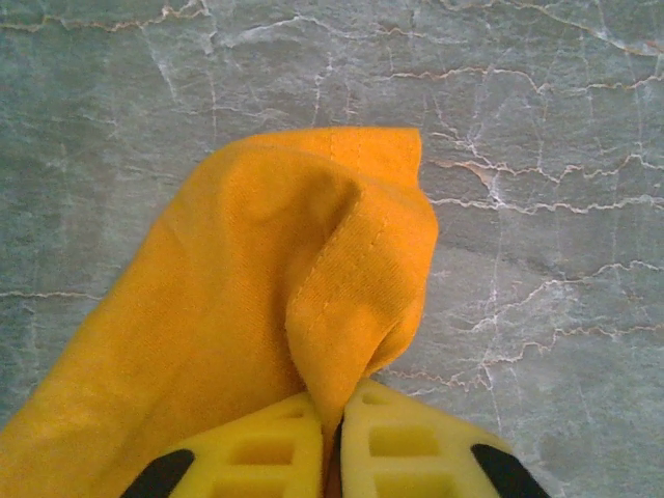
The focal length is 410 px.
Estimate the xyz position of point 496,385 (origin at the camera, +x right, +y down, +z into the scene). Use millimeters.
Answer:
(44, 35, 105)

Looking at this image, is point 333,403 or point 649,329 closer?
point 333,403

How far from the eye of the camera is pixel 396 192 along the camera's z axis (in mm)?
90

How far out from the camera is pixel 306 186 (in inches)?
3.28

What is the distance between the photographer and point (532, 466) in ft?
0.347

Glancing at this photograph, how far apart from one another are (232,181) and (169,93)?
0.029 m

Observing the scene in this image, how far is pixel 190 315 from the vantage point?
88 mm

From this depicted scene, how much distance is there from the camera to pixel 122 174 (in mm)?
93

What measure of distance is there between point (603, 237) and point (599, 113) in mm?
33

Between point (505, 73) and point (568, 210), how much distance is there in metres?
0.040

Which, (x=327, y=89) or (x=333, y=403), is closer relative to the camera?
(x=333, y=403)

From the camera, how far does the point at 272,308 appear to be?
8.6cm

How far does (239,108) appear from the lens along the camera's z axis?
0.317 ft

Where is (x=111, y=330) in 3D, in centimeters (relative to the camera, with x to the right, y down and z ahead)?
(-4.7, 1.7, 8.8)

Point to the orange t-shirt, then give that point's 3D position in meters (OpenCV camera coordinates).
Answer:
[249,301], at (-0.016, 0.011, 0.086)

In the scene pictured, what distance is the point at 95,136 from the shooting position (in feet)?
0.303

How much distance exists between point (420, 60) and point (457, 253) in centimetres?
5.0
